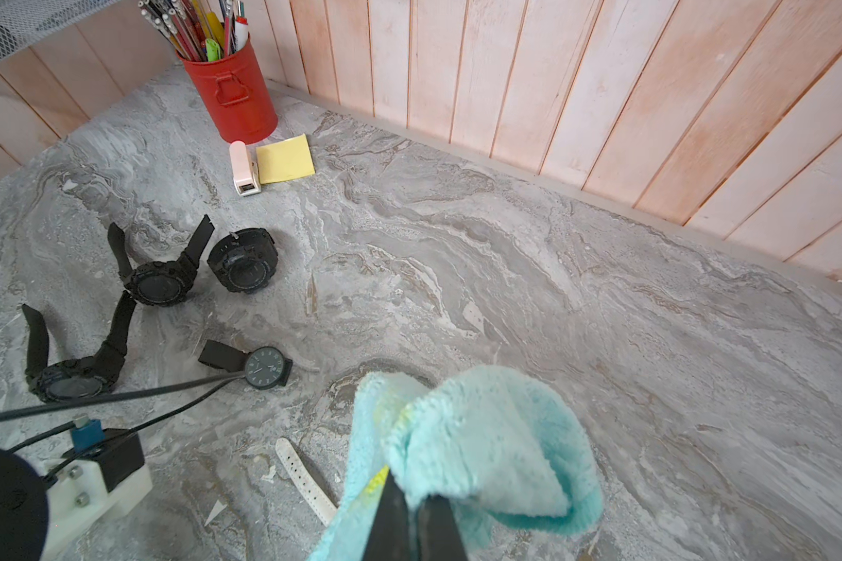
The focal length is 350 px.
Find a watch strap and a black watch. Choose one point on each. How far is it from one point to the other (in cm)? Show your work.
Watch strap: pixel (220, 356), depth ≈ 34.3 cm
Black watch: pixel (264, 364), depth ≈ 35.4 cm
Gap across the image ≈ 4.1 cm
Depth gap = 35.4 - 34.3 = 1.1 cm
Distance = sqrt(gap across the image^2 + depth gap^2) = sqrt(4.1^2 + 1.1^2) = 4.2 cm
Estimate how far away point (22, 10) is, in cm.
43.5
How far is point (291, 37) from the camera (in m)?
0.569
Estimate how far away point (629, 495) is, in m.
0.300
